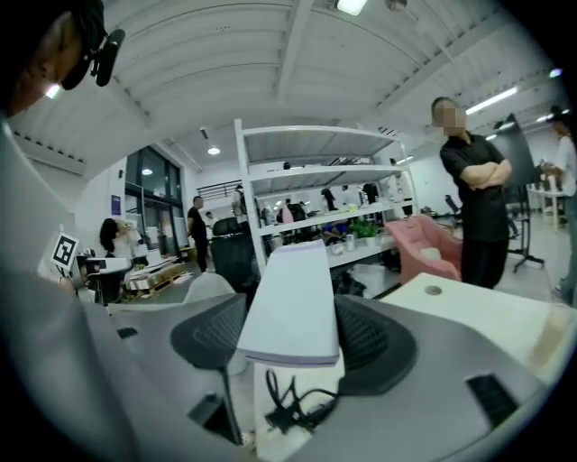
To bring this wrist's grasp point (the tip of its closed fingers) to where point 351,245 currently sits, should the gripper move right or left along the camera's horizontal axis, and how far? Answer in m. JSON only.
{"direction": "right", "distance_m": 0.606}

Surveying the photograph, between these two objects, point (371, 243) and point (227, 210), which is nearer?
point (371, 243)

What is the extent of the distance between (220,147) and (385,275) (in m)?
7.32

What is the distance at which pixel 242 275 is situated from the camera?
1.32 m

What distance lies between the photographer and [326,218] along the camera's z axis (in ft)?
3.50

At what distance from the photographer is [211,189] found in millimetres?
6546

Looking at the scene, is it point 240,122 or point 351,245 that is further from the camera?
point 351,245

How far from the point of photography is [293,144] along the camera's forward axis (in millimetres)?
1312

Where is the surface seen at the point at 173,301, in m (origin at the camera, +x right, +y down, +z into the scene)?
(-1.585, 1.010, 1.403)

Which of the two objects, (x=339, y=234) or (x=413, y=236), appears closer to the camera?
(x=413, y=236)

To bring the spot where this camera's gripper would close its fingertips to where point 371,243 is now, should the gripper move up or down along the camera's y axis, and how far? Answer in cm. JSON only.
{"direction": "down", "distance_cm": 9.3}

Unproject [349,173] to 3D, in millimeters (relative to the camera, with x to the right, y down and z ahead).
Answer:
(623, -563, 1265)

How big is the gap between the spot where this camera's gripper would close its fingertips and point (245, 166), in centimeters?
105.1

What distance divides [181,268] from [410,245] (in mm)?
3927

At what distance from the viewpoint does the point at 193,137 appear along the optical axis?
411.7cm

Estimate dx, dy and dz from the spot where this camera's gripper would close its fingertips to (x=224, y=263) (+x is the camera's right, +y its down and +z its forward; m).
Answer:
(-0.681, 0.324, 1.238)

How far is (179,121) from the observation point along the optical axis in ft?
3.95

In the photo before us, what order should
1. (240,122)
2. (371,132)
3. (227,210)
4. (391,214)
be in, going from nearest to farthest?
(240,122), (371,132), (391,214), (227,210)

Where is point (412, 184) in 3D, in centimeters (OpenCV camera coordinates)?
(157.1, -56.0, 132.0)

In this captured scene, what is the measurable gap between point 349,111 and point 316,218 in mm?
2249

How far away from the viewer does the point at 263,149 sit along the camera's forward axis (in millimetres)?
1291

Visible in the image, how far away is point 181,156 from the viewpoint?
4758 millimetres

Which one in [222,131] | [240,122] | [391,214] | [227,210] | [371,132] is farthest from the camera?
[227,210]

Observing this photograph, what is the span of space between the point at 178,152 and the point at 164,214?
2.76m

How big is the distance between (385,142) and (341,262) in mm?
1640

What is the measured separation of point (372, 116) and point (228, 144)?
5868 millimetres

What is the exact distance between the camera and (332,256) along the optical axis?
3.957ft
